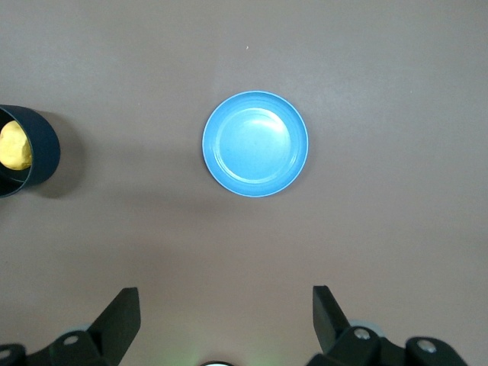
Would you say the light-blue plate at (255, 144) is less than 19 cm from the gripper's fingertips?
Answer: nope
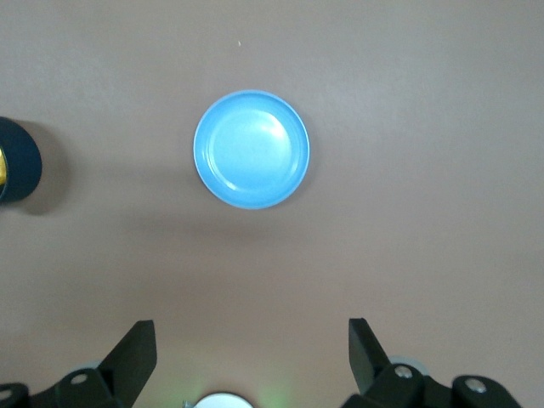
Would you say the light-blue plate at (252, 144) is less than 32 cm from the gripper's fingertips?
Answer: nope
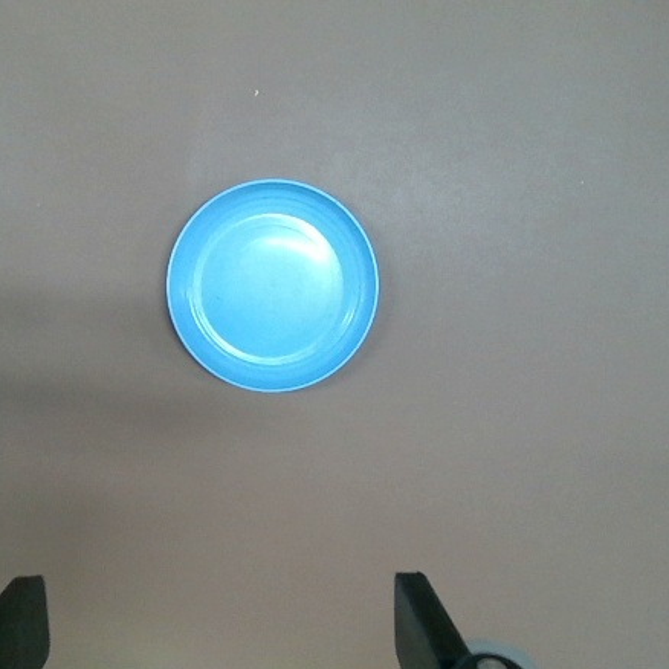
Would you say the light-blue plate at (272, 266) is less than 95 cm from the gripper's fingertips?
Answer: yep
